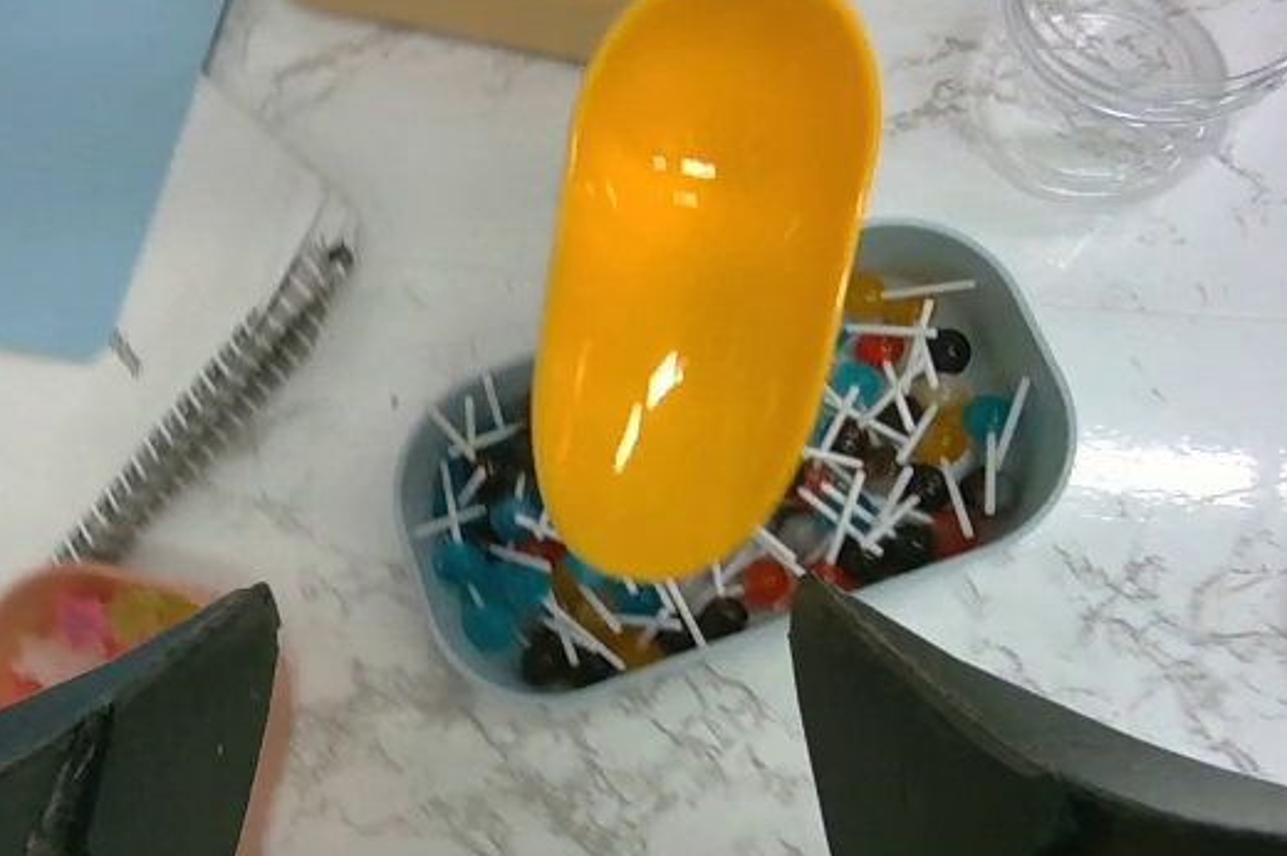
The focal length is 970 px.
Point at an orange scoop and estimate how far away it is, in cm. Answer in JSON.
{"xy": [721, 152], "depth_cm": 20.1}
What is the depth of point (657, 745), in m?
0.306
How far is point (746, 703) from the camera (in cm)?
30.3
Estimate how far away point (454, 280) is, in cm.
34.9
